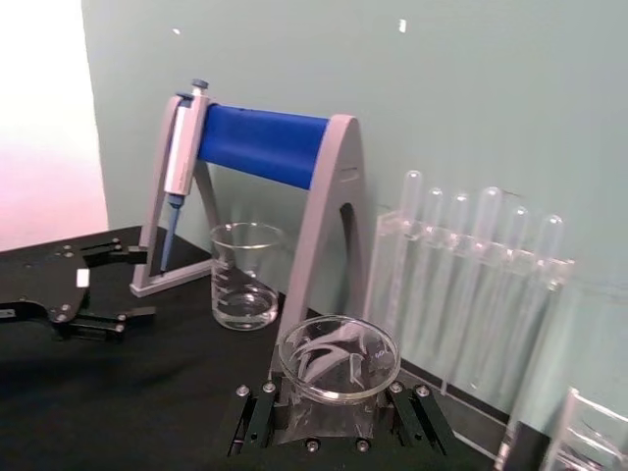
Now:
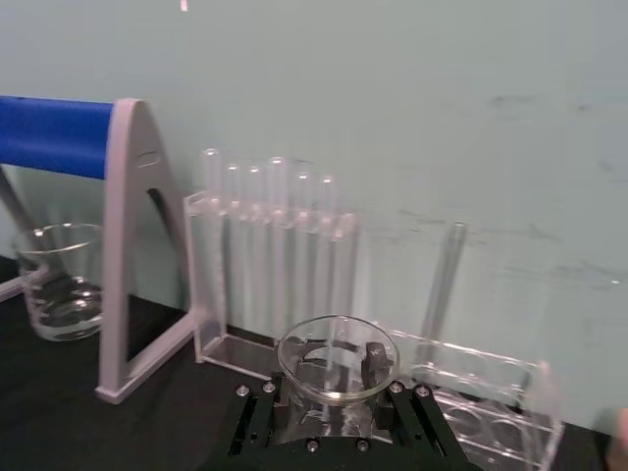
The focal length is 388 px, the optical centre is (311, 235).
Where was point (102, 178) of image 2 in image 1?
[306, 187]
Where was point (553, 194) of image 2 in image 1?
out of view
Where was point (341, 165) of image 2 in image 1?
[560, 203]
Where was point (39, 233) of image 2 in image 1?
[229, 228]
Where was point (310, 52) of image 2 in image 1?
[544, 76]
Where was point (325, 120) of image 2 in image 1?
[548, 151]
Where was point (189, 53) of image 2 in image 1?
[400, 74]
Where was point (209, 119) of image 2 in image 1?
[408, 140]
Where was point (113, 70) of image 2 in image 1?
[319, 87]
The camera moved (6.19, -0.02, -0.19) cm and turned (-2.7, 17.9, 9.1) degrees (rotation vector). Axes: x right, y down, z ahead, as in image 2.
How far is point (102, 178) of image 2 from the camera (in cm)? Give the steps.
Same point in image 1: (306, 187)
Lens distortion: small
Corrected for the turn = (306, 187) rotated by (2.7, -17.9, -9.1) degrees = (170, 176)
Shift in x = 170 - 102 = 68 px
Pixels from centre = 170 - 311 = -141 px
Depth = (focal length * move right - pixels from centre * move ahead) / shift = (388 * 6.19 - (-141) * (-0.19)) / 68 = (2401.72 - 26.79) / 68 = 2374.93 / 68 = 34.9 cm
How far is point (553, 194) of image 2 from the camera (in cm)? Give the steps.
Same point in image 1: out of view, so can't triangulate
Depth by eye ≈ 30.1 cm
